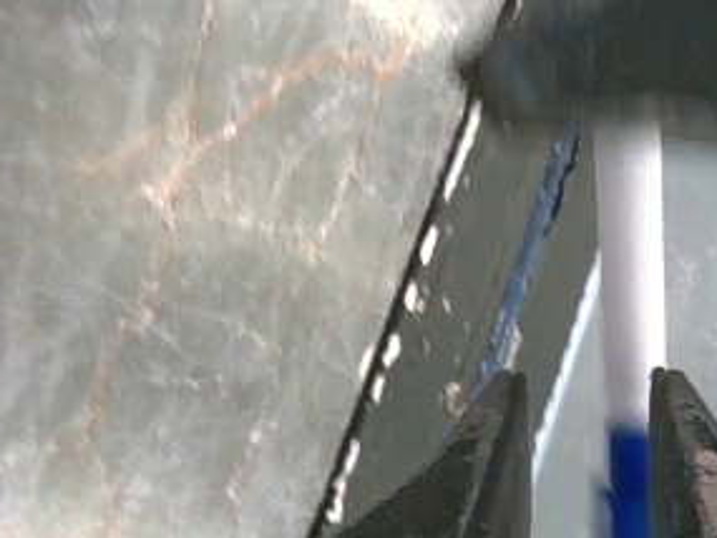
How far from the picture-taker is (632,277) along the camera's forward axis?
152 millimetres

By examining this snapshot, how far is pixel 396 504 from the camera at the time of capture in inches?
3.80

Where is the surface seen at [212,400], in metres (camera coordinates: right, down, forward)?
(-0.033, 0.032, 0.275)

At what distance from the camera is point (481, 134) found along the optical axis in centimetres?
34.6

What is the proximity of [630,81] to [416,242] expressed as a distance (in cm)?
19.0

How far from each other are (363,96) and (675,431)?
0.201 m

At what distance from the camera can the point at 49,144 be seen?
0.223 metres

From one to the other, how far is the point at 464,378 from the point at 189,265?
0.452ft

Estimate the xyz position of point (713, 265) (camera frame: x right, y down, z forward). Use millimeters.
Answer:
(187, -2, 552)

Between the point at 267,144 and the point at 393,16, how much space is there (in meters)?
0.056

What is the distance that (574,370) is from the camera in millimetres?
435

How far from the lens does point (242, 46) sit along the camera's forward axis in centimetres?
25.7

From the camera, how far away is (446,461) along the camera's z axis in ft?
0.348

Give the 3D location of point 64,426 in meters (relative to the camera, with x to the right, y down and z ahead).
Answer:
(-0.058, 0.032, 0.241)

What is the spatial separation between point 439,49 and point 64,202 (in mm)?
130

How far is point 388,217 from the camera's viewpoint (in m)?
0.315

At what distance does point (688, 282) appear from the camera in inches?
20.75

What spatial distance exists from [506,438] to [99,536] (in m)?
0.166
